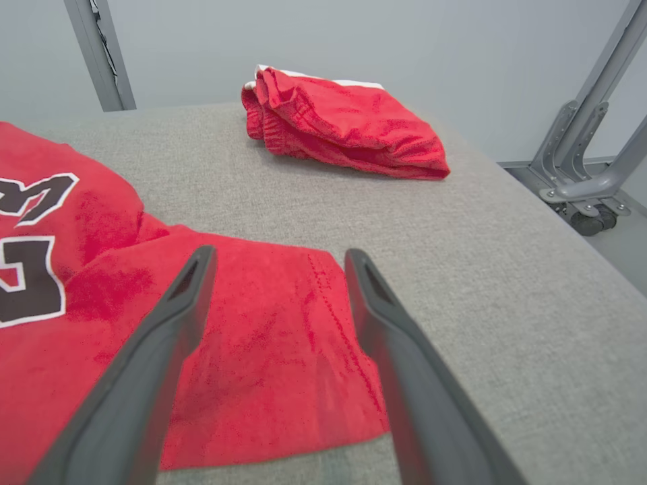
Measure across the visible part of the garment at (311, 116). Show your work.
Actual size ~ 17.6 cm
Edges: (243, 104), (439, 140)
Size in pixels = sqrt((439 - 243)**2 + (140 - 104)**2) = 199 px
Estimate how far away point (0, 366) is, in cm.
12.4
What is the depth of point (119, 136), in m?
0.30
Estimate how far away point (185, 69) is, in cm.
58.8
